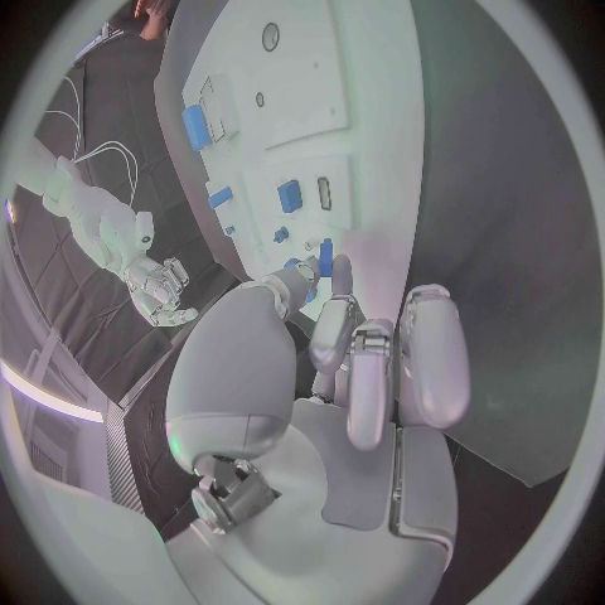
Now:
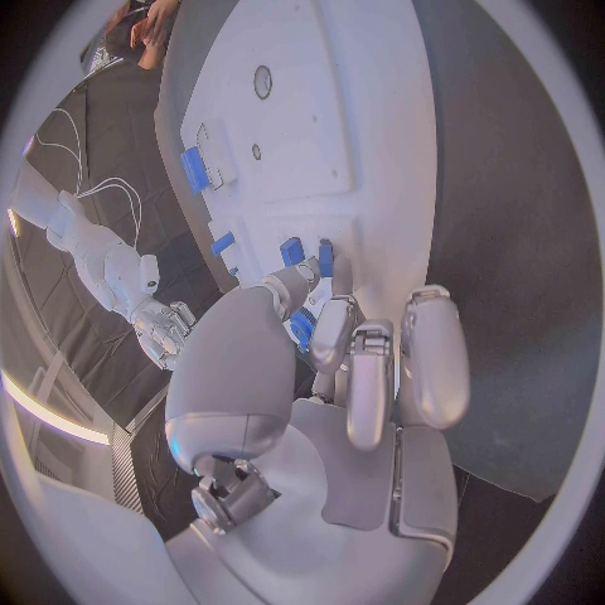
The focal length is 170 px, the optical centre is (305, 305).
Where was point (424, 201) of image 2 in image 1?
[414, 135]
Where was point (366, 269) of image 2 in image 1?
[360, 207]
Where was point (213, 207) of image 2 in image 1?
[212, 166]
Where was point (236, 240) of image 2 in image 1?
[233, 194]
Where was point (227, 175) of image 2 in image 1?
[229, 126]
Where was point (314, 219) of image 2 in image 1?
[312, 159]
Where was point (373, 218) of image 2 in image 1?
[368, 154]
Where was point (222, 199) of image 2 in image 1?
[221, 156]
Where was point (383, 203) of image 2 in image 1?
[377, 139]
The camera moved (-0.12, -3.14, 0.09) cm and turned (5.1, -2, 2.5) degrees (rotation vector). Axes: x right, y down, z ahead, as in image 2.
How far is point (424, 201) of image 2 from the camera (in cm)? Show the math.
In image 1: (414, 135)
Lens distortion: too large to triangulate
Estimated depth ~ 7.4 cm
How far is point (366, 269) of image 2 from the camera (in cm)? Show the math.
In image 1: (360, 207)
Lens distortion: too large to triangulate
Estimated depth ~ 12.9 cm
